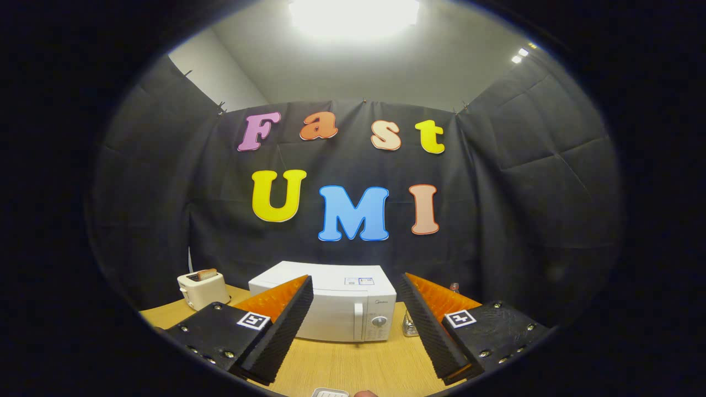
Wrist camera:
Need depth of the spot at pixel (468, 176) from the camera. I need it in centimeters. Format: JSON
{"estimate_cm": 88.8}
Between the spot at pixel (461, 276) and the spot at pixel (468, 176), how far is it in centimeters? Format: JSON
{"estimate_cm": 64.4}
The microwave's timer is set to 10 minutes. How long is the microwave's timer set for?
10 minutes
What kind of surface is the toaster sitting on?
a light wooden tabletop
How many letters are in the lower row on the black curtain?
There are three letters in the lower row.
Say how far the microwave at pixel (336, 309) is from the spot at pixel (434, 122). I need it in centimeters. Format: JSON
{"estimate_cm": 126.4}
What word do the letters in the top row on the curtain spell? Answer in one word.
Fast
